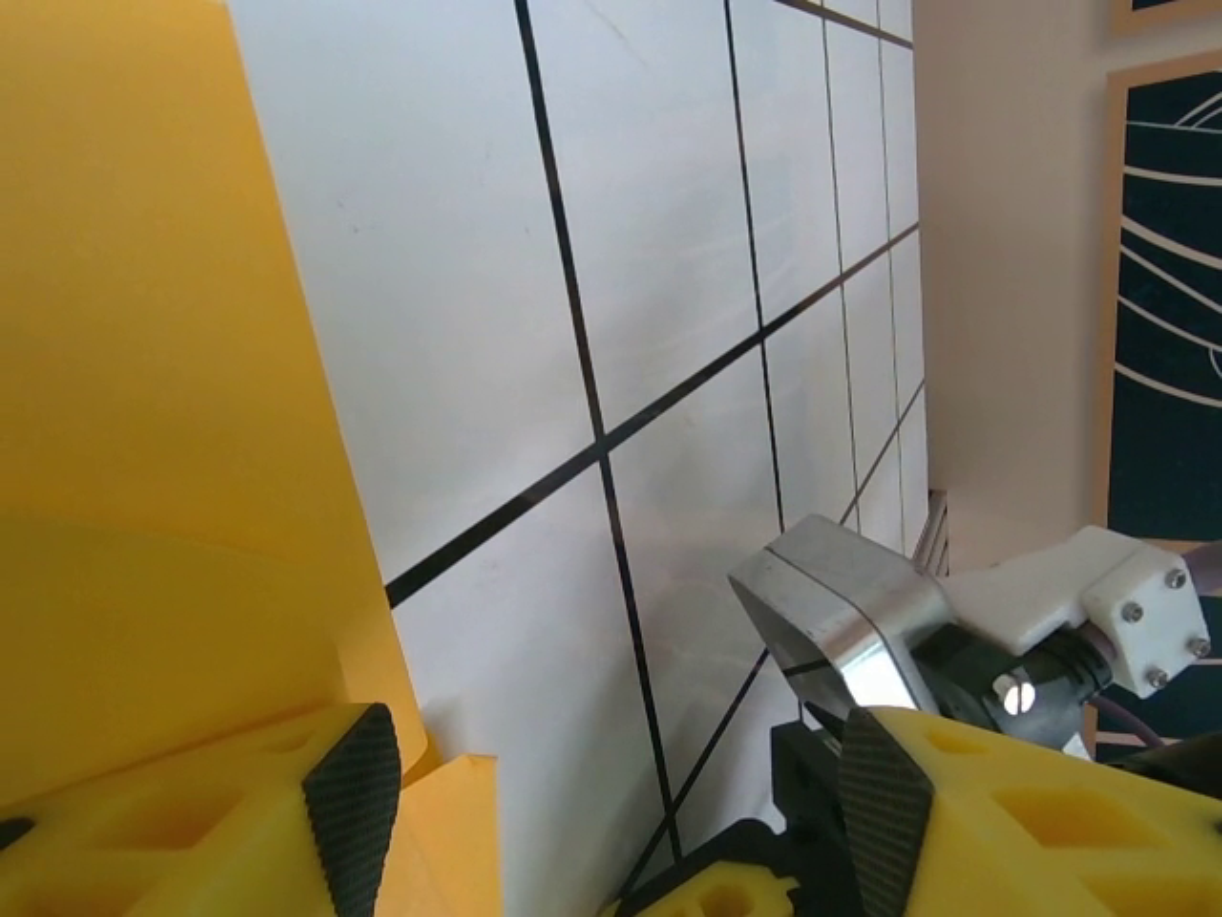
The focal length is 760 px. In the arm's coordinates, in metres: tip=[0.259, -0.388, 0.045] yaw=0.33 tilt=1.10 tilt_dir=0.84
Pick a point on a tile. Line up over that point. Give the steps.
Tile: at (516, 640)
Where the gripper would land: (408, 691)
Offset right in the image ≈ 0.028 m
Offset up in the image ≈ 0.001 m
Image right, in the arm's axes = (cos(yaw), sin(yaw)) = (cos(0.33), sin(0.33)) = (0.946, 0.324)
Image up, in the arm's axes = (-sin(yaw), cos(yaw)) = (-0.324, 0.946)
Move = offset right × image right + offset up × image up = 0.028 × (0.946, 0.324) + 0.001 × (-0.324, 0.946) = (0.026, 0.010) m
Target = tip + move = (0.259, -0.388) + (0.026, 0.010) = (0.285, -0.378) m
Length of the move = √(0.026² + 0.010²) = 0.028 m
Lined up already (within 0.02 m)? 0.028 ≥ 0.02, so no
